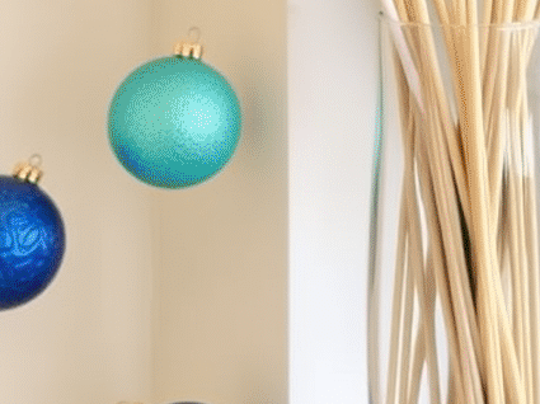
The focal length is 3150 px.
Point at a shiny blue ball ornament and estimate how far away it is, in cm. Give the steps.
Location: (174, 120)
Edges: (151, 183), (198, 46)
Apparent size = sqrt((198 - 151)**2 + (183 - 46)**2) = 145 px
Physical size ~ 6.7 cm
Depth = focal length * physical size / apparent size = 3150 * 6.7 / 145 = 145.6 cm
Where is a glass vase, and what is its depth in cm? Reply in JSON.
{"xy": [470, 324], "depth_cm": 138.0}
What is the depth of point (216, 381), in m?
1.563
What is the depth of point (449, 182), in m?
1.382
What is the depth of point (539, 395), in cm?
140.0
